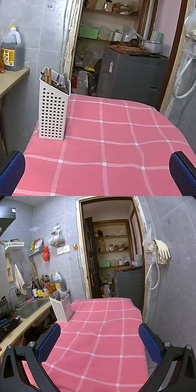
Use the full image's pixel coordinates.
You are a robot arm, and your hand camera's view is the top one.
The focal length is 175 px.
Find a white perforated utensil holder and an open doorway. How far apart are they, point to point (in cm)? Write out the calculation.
White perforated utensil holder: pixel (53, 113), depth ≈ 43.1 cm
Open doorway: pixel (128, 18), depth ≈ 213.0 cm
Offset in the image plane ≈ 127.2 cm
Depth offset = 213.0 - 43.1 = 169.9 cm
Distance = sqrt(offset in the image plane^2 + depth offset^2) = sqrt(127.2^2 + 169.9^2) = 212.2 cm
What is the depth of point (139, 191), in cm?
33.6
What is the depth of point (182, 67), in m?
1.052
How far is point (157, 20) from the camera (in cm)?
184.0
